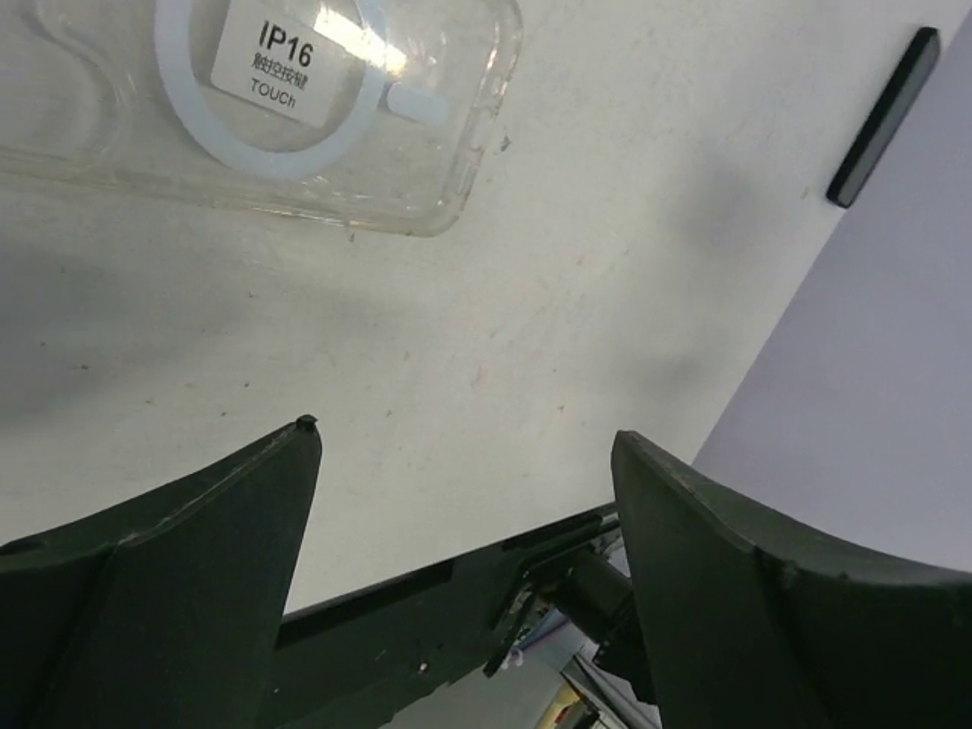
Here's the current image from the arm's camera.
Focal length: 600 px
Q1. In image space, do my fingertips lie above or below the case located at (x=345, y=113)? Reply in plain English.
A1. In the photo, the fingertips are below the case located at (x=345, y=113).

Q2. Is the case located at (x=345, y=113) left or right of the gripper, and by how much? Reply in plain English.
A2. The side-to-side move that centers the gripper on the case located at (x=345, y=113) is 0.034m to the left.

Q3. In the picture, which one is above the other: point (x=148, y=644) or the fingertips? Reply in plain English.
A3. The fingertips appear above point (x=148, y=644) in the picture.

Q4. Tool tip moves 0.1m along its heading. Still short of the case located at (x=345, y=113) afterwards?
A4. nope

